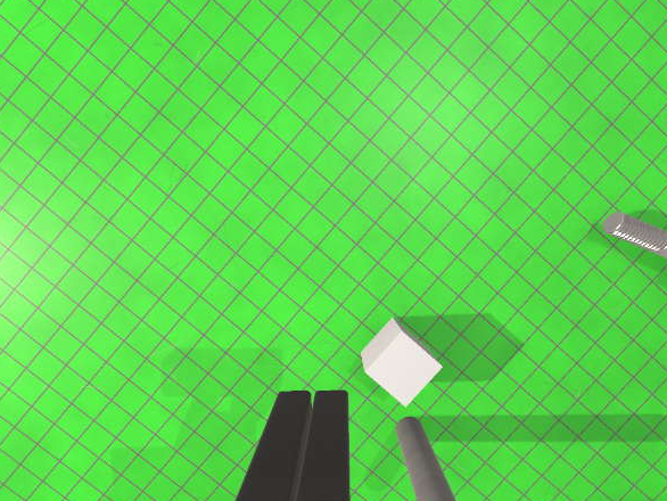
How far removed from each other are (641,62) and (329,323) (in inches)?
11.12

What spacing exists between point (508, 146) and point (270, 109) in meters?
0.166

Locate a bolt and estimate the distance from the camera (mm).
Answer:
(663, 245), 216 mm

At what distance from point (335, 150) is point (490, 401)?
0.699 feet

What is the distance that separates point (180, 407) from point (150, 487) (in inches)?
2.59

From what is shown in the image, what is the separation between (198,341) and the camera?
0.243m

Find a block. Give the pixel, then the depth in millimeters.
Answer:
(400, 362), 207 millimeters

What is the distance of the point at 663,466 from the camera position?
9.67 inches

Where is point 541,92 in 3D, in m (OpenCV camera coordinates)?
(0.144, -0.109, 0.232)

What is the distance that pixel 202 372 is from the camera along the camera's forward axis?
244 millimetres

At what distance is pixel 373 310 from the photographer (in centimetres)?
24.1

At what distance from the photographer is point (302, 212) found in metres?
0.238

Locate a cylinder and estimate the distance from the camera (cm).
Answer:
(428, 479), 18.1 cm

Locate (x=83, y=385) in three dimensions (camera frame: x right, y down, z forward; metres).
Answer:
(-0.178, 0.097, 0.245)

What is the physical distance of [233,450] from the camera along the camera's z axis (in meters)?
0.247

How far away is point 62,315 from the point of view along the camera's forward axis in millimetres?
243

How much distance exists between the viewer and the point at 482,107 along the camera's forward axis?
0.233 meters
